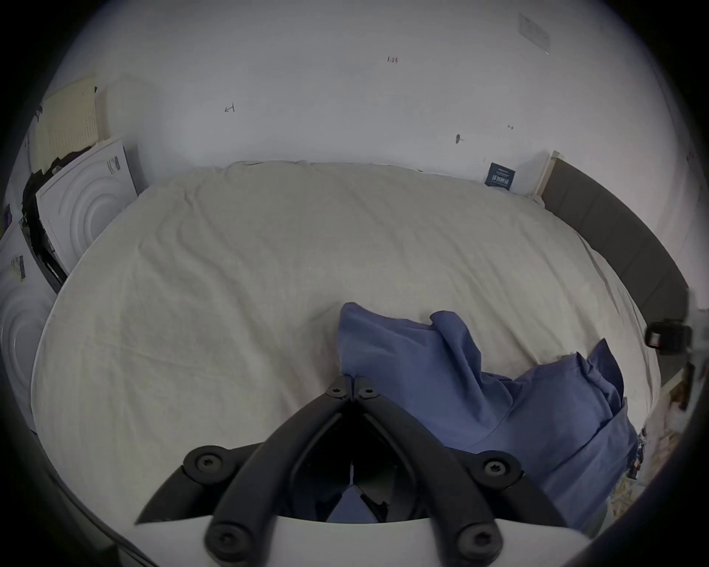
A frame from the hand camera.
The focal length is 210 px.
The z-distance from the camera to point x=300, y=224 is 38 centimetres.
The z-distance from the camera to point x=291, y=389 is 19 centimetres.
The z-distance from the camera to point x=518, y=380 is 20 centimetres.
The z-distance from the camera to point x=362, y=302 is 27 centimetres.
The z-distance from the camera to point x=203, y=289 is 25 centimetres.
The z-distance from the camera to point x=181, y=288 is 25 centimetres.
